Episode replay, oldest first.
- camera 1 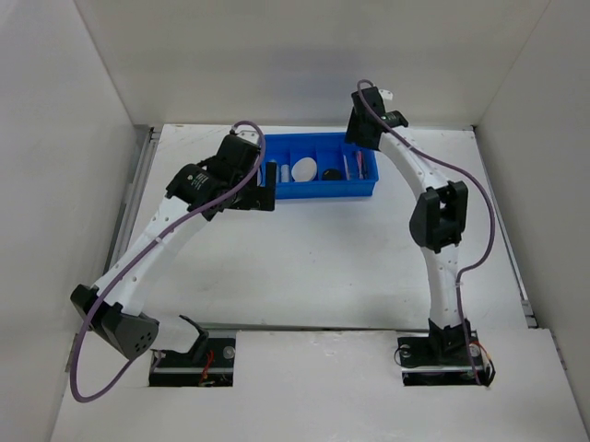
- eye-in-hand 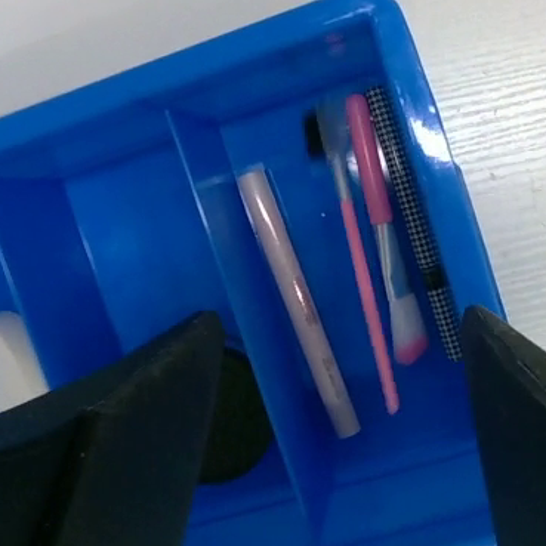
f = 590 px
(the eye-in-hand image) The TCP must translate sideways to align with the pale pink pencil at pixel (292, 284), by 26 millimeters to the left.
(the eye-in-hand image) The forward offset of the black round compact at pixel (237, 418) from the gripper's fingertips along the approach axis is 25 millimeters.
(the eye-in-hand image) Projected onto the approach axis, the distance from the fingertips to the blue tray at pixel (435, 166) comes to 60 millimeters.
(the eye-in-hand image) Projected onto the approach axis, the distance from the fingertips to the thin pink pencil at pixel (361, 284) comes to 76 millimeters.
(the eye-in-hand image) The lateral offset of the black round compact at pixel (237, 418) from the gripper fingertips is 49 millimeters to the left.
